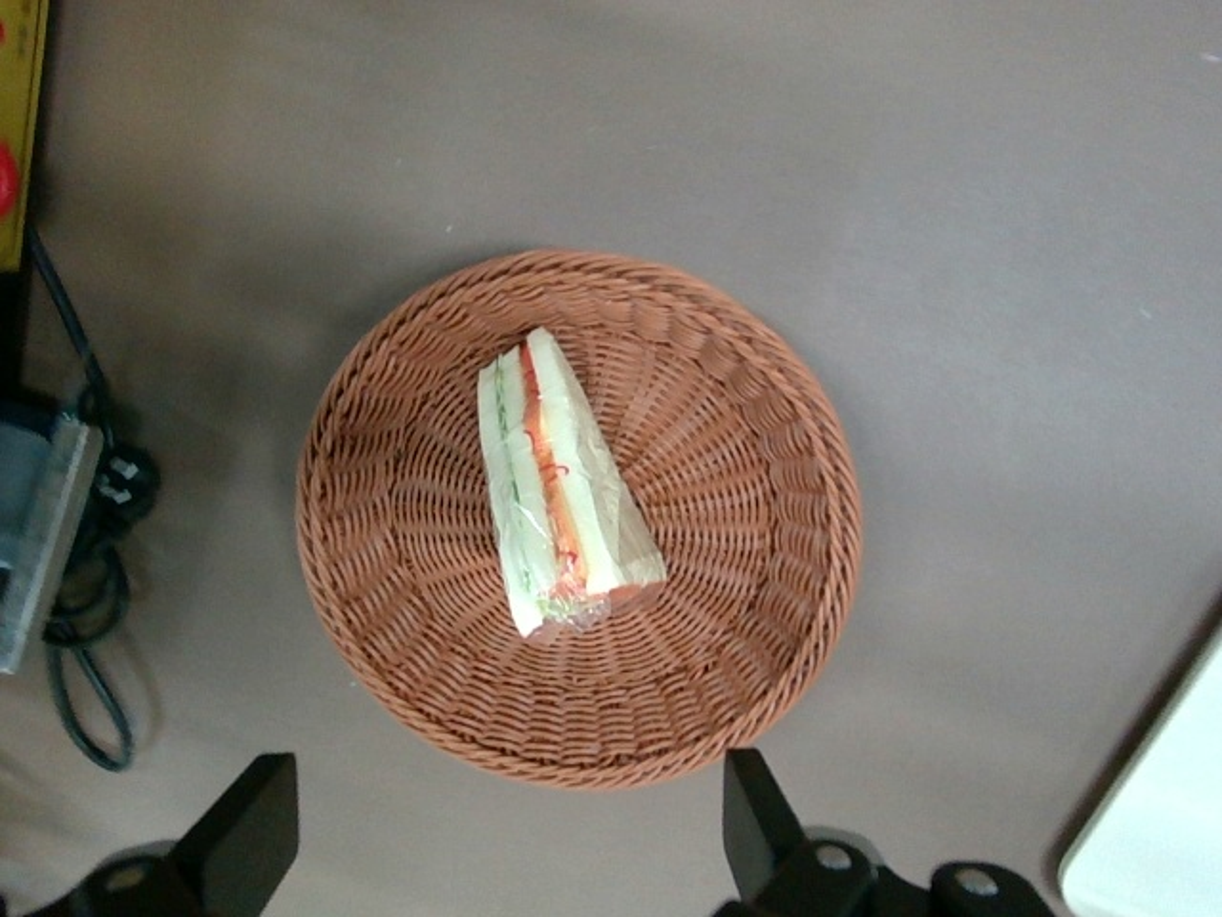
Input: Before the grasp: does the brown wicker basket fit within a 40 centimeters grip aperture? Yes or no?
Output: yes
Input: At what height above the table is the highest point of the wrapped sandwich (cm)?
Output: 12.9 centimeters
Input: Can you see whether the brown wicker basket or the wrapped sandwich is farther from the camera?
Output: the brown wicker basket
